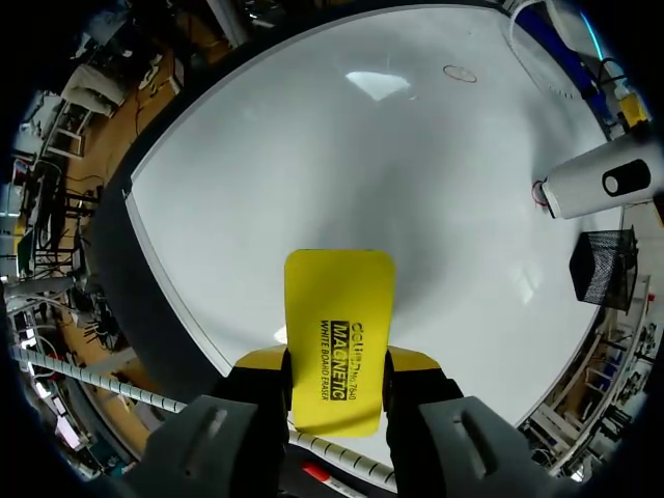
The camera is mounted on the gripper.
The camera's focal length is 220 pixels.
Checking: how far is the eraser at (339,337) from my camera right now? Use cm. roughly 9 centimetres
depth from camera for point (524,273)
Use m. roughly 0.15 metres
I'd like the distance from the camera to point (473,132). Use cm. roughly 15 centimetres
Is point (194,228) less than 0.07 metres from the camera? no
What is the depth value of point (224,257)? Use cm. roughly 16 centimetres
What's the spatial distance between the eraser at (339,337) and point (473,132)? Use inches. roughly 8 inches
